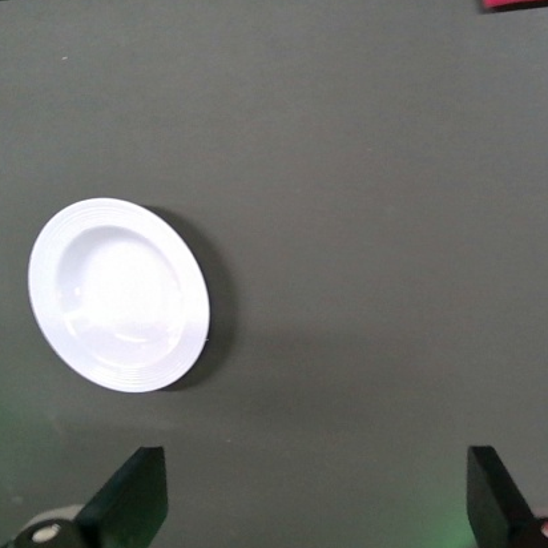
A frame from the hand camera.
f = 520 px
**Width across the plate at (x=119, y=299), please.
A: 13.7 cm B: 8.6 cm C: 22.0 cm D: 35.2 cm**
C

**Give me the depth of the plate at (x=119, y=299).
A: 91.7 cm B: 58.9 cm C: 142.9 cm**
B

